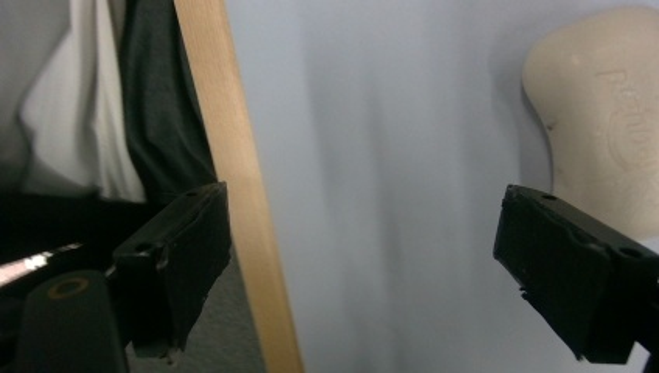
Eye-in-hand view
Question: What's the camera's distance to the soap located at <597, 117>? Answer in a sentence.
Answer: It's about 12.5 cm away.

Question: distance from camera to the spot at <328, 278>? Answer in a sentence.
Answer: That's 18.8 cm.

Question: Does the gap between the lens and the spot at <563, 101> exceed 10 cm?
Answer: Yes.

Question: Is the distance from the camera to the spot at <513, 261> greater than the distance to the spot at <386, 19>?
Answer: No.

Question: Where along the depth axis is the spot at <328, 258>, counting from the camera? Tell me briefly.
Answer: About 18.5 cm.

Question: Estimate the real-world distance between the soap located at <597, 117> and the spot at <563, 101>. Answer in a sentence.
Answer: They're about 1.3 cm apart.

